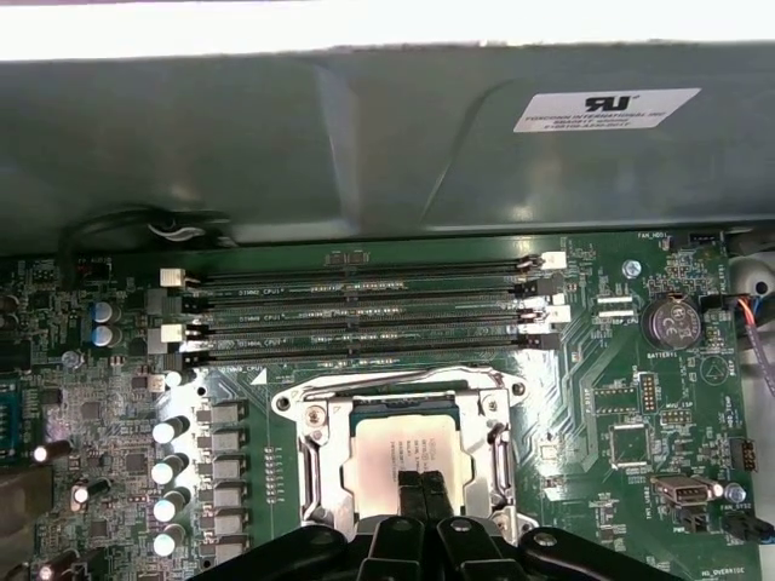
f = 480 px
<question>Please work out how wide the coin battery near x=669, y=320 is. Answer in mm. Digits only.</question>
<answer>23</answer>
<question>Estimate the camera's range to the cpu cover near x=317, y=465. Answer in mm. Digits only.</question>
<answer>183</answer>
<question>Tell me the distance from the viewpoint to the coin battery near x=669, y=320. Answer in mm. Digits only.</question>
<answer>193</answer>
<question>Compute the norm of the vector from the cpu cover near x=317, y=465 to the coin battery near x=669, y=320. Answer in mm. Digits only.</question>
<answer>152</answer>
